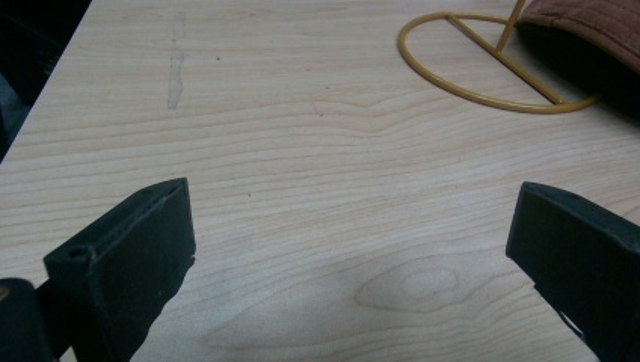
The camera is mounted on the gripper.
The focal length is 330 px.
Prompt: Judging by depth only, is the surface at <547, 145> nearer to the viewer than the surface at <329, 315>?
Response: no

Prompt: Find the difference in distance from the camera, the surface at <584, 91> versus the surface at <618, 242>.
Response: around 18.0 centimeters

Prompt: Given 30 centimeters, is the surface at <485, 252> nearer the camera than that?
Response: yes

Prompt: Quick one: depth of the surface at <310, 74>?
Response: around 23.8 centimeters

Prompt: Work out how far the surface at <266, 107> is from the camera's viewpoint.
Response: around 20.9 centimeters

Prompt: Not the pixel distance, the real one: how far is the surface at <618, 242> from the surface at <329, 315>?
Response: around 8.9 centimeters

